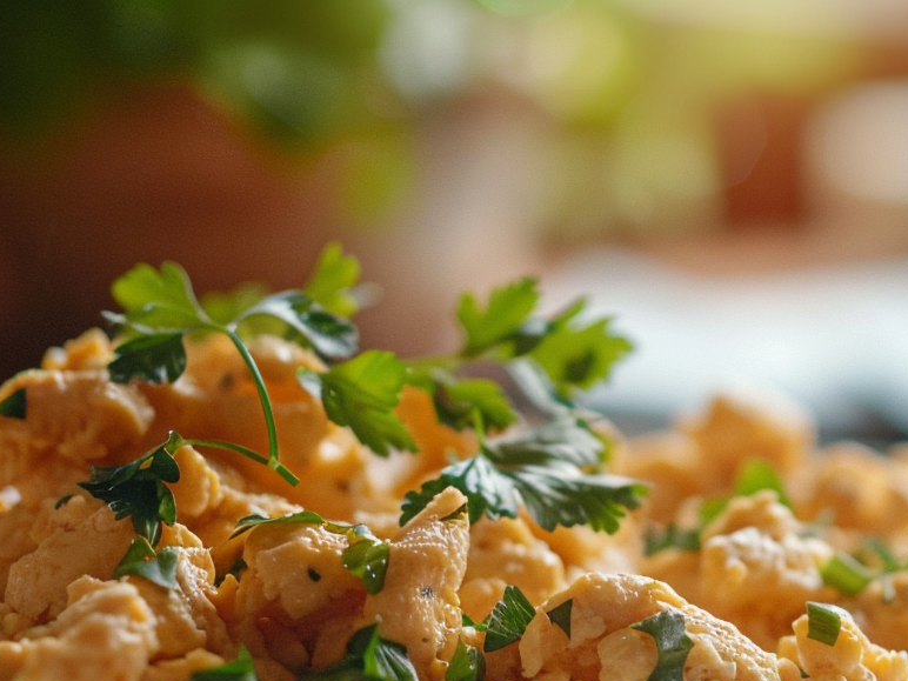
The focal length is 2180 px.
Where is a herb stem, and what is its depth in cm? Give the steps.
Position in the image: (267, 412)
Edge pixels: (231, 329), (287, 483)
Size in pixels = sqrt((287 - 231)^2 + (483 - 329)^2) = 164 px
True size ≈ 2.2 cm
Distance = focal length * true size / size in pixels = 2180 * 2.2 / 164 = 29.2 cm
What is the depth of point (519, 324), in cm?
34.9
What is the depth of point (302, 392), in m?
0.318
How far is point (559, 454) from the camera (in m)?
0.324
